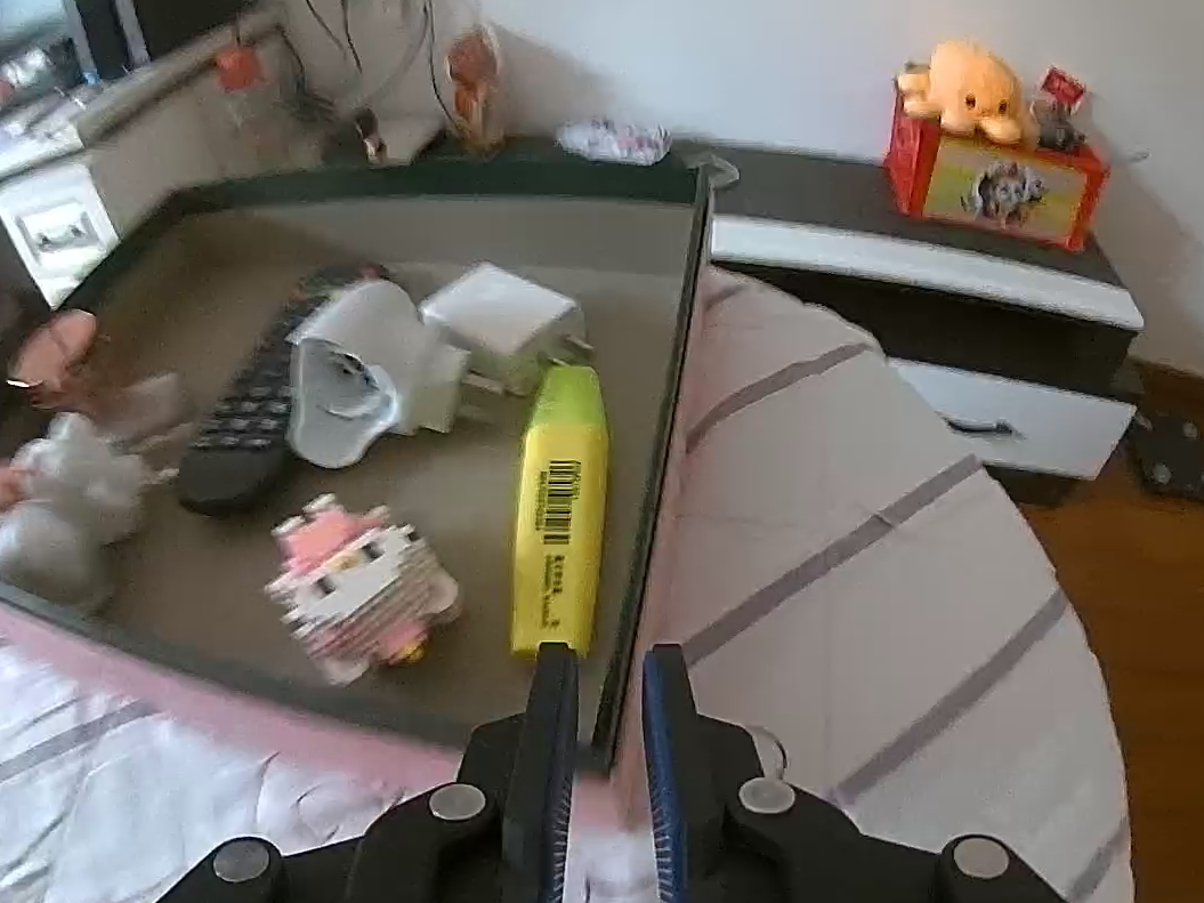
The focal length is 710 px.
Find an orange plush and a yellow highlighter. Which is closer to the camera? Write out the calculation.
Orange plush: at (962, 87), depth ≈ 76.8 cm
Yellow highlighter: at (563, 448), depth ≈ 21.5 cm
Comparison: 21.5 < 76.8
Closer to the camera: yellow highlighter
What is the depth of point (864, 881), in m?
0.060
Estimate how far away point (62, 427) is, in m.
0.192
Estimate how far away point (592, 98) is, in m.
1.080
